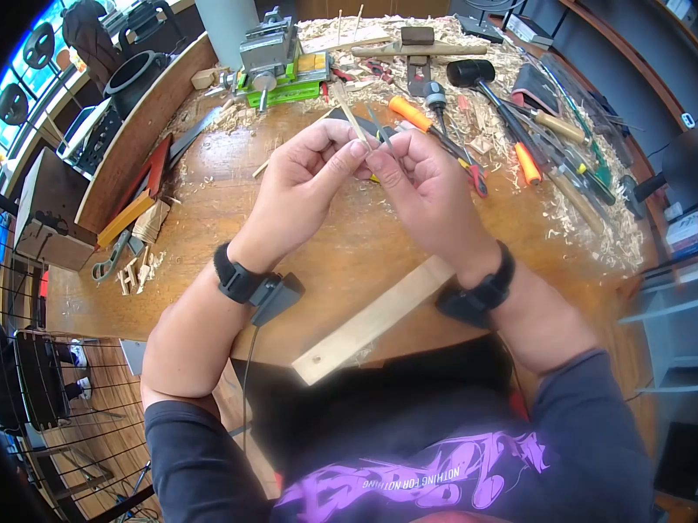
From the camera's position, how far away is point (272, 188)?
0.733 feet

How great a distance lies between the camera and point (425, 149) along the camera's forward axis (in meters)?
0.219

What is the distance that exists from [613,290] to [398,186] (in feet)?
1.563

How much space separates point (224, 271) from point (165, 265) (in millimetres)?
201

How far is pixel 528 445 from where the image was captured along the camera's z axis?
0.675ft

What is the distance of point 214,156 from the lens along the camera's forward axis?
395mm

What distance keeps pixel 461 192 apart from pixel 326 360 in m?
0.225

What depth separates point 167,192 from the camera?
1.256ft

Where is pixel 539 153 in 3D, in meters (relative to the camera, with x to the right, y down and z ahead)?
(0.307, -0.180, 0.332)

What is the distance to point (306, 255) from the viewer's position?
34.6cm

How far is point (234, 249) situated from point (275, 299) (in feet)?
0.227

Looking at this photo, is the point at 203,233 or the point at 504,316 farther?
the point at 203,233

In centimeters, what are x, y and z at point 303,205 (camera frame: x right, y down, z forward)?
(-4.0, -4.7, 22.4)

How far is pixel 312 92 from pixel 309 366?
446 mm

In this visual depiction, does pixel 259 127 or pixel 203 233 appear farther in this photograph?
pixel 259 127

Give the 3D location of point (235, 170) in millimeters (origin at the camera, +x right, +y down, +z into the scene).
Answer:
(-183, -145, 385)

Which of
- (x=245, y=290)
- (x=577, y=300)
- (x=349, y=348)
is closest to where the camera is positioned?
(x=245, y=290)

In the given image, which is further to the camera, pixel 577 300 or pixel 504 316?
pixel 577 300

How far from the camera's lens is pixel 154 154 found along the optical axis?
0.395 metres

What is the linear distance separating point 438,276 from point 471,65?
0.407 meters

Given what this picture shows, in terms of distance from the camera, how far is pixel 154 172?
35.6 centimetres

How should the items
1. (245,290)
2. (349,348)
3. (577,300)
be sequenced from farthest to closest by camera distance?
(577,300), (349,348), (245,290)

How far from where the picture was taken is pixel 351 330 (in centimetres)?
29.4
